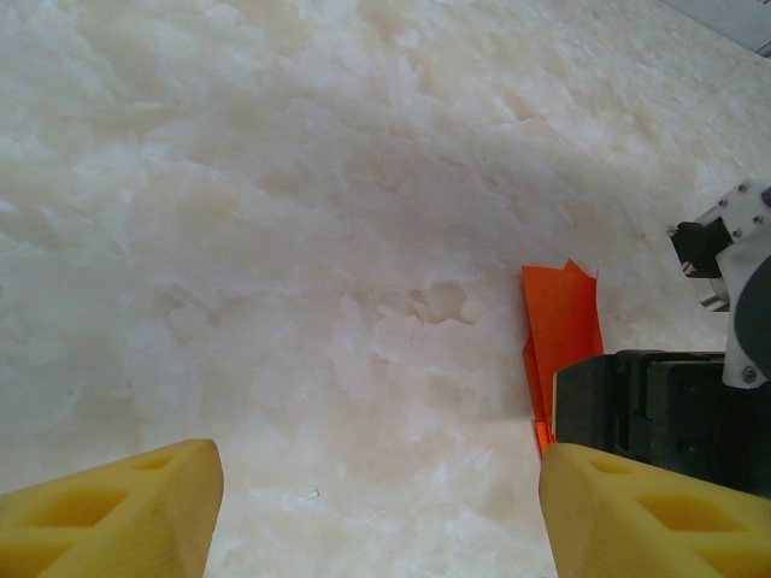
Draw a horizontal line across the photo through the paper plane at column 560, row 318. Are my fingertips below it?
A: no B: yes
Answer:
B
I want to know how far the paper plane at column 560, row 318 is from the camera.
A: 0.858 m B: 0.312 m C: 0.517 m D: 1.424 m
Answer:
B
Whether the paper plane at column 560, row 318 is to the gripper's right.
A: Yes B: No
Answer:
A
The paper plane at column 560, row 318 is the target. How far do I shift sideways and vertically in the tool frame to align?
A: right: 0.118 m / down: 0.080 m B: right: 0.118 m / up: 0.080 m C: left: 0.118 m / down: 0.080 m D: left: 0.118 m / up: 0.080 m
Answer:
A
